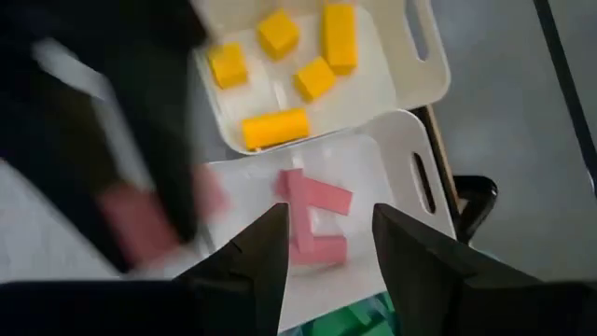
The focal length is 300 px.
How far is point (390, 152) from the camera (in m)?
0.307
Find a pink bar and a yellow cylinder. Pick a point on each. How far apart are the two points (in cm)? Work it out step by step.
Pink bar: at (297, 188), depth ~ 29.8 cm
Yellow cylinder: at (272, 129), depth ~ 28.4 cm
Difference across the image ~ 6.0 cm
Depth difference = 29.8 - 28.4 = 1.4 cm
Total distance = sqrt(difference across the image**2 + depth difference**2) = sqrt(6.0**2 + 1.4**2) = 6.2 cm
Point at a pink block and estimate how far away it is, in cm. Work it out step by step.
Pixel: (328, 253)
Edge pixels: (317, 237), (318, 263)
Size in pixels = sqrt((318 - 317)**2 + (263 - 237)**2) = 26 px
Real size ~ 2.6 cm
Depth = focal length * real size / size in pixels = 300 * 2.6 / 26 = 30.0 cm
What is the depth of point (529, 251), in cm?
130.9
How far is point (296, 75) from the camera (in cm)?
29.2
